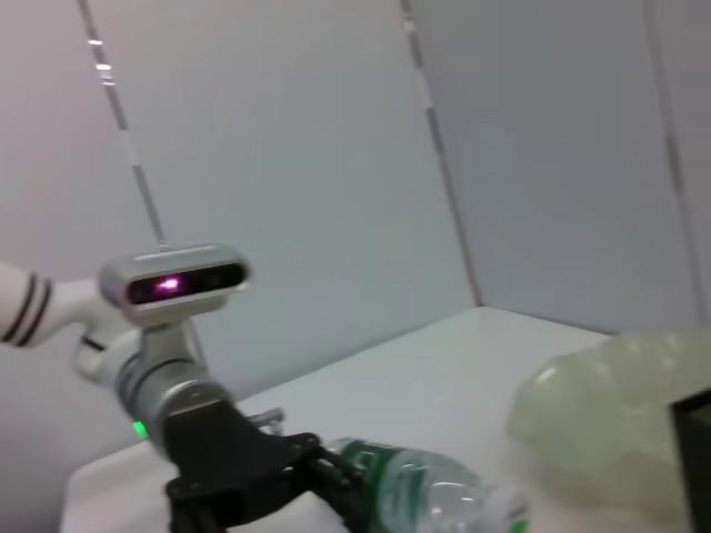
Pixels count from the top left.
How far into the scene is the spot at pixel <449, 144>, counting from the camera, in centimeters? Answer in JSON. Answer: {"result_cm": 93.9}
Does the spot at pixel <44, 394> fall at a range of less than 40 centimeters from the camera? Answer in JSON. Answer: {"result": false}
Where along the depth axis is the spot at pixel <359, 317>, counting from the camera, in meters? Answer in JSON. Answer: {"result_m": 0.958}
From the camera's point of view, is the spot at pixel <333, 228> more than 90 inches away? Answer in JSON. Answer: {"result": false}
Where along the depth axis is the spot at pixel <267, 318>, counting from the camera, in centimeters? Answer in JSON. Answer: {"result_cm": 91.8}
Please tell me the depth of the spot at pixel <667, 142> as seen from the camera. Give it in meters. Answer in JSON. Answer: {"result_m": 0.605}
